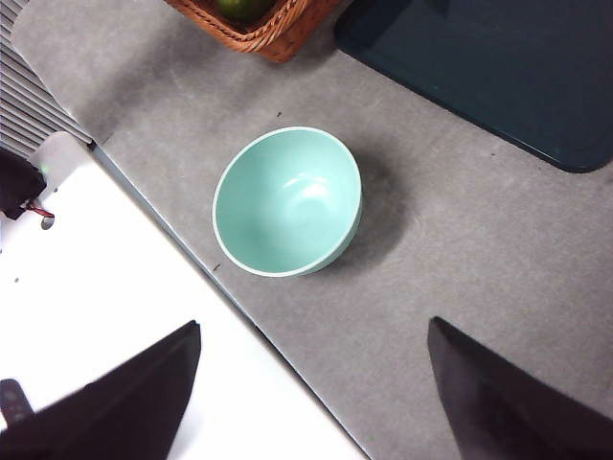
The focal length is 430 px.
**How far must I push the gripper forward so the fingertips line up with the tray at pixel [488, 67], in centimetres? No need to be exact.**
27 cm forward.

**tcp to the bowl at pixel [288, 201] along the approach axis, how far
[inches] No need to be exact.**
Something like 10 in.

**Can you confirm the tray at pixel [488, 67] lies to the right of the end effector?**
yes

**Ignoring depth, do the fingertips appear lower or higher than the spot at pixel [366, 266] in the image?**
The fingertips are lower in the image.

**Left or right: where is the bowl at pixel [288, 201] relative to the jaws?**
Pretty sure it's left.

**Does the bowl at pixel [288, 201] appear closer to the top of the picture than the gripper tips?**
Yes.

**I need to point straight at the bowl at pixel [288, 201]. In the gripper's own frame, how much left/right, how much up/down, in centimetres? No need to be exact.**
Move the gripper 2 cm left and 4 cm down.

